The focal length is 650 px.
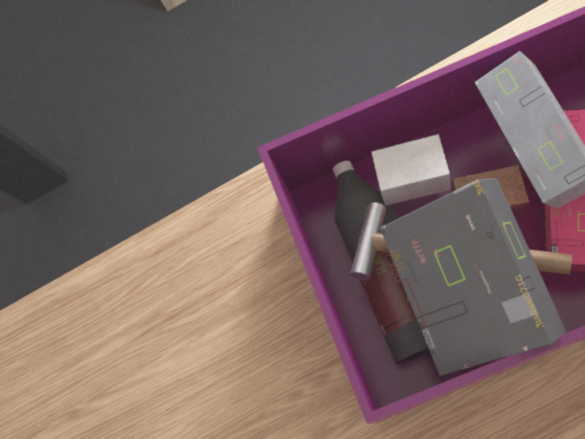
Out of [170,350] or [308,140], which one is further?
[170,350]

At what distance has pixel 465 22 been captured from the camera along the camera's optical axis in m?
2.10

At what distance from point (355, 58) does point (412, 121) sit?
47.11 inches

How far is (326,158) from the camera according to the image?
100.7cm

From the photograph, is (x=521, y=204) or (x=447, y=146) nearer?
(x=521, y=204)

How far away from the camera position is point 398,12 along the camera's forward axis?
2154mm

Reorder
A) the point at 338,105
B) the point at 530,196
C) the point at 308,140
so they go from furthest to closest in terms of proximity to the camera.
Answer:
1. the point at 338,105
2. the point at 530,196
3. the point at 308,140

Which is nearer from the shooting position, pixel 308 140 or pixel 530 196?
pixel 308 140

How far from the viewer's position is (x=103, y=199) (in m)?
2.15

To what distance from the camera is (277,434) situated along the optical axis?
3.148ft

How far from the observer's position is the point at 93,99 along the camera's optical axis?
2.27 metres

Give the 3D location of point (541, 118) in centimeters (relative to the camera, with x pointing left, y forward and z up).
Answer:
(-32.0, 82.8, 12.9)

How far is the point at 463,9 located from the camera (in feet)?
6.93

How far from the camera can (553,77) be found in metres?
1.04

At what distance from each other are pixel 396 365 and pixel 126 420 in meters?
0.43

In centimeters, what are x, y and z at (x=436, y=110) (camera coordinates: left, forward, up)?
(-22.1, 99.3, 16.8)

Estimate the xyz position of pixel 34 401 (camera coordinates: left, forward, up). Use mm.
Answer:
(418, 1044, -294)

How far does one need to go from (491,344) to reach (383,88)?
4.652 feet

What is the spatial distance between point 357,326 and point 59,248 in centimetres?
143.5

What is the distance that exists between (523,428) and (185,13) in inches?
74.18

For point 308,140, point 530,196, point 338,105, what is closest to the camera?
point 308,140

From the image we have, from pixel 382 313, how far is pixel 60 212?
5.105 ft

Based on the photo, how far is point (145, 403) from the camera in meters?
1.01
